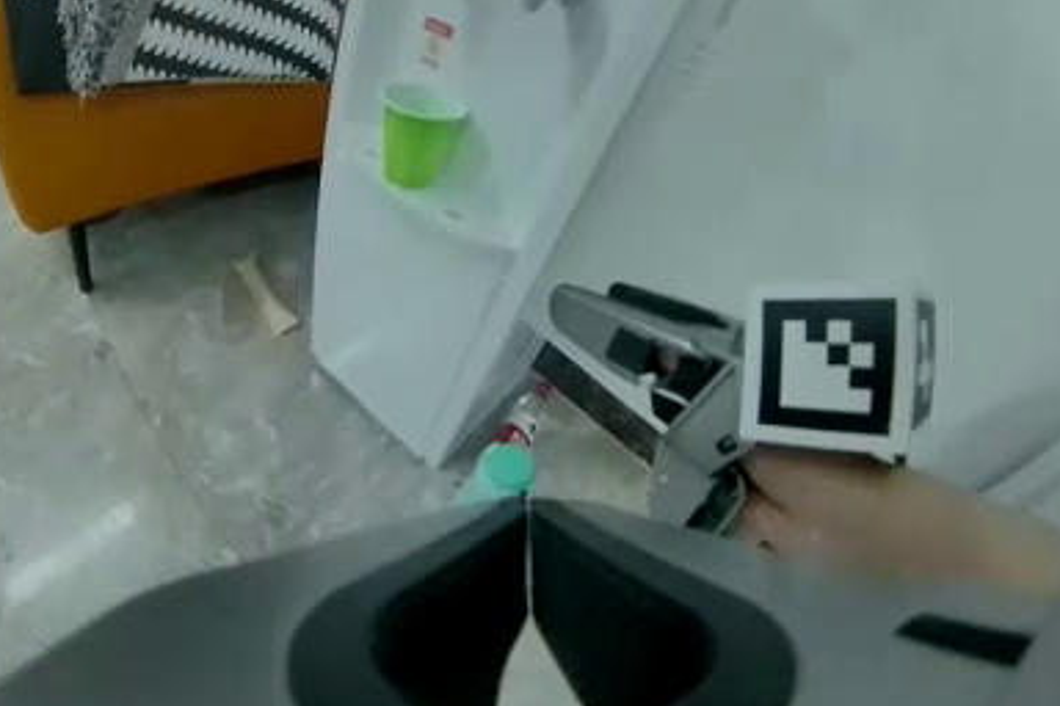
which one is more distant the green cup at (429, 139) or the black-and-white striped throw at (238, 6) black-and-white striped throw
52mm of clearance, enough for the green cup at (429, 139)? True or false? False
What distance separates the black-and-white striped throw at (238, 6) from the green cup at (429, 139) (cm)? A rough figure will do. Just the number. 50
